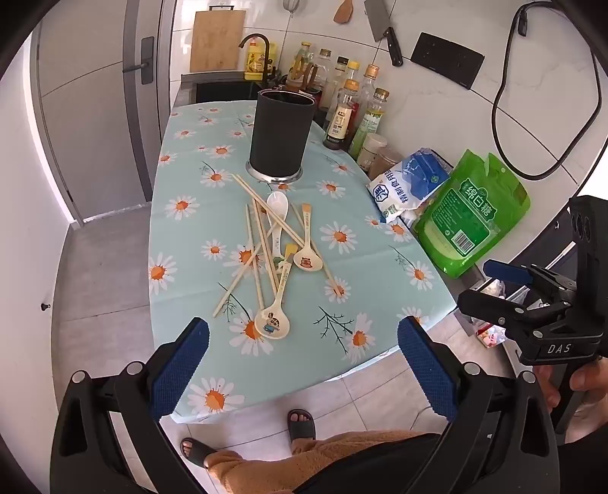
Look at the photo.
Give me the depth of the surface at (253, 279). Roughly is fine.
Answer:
31 cm
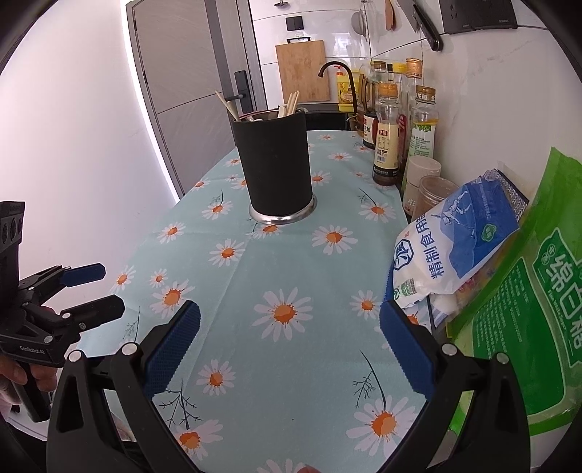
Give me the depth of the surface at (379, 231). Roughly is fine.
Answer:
31 cm
